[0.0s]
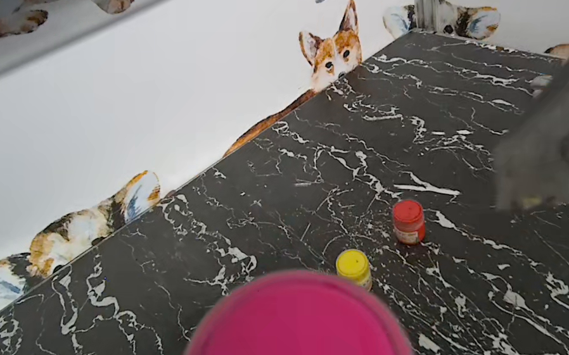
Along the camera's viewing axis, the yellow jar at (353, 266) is 43.0 cm out.
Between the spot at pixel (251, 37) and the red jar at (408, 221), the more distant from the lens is the spot at pixel (251, 37).
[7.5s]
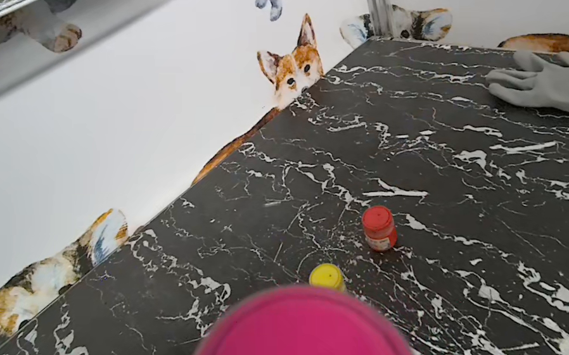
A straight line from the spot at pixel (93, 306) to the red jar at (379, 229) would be 36.2 cm long.
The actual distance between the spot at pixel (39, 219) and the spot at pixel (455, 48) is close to 70.3 cm.
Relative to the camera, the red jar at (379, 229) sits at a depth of 45.1 cm.
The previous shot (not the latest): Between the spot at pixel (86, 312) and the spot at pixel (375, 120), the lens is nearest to the spot at pixel (86, 312).
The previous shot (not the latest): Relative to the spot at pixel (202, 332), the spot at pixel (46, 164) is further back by 50.6 cm.
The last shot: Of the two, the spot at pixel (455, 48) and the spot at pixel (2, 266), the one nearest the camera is the spot at pixel (2, 266).
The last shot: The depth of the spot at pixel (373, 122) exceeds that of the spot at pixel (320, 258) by 15.8 cm.
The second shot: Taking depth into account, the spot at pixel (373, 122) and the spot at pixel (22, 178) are 48.8 cm apart.
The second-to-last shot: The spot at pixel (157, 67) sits 62.1 cm from the camera.
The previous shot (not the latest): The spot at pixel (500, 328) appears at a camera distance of 38.3 cm.
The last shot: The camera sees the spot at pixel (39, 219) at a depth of 59.2 cm.
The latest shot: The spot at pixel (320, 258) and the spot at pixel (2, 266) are 41.3 cm apart.
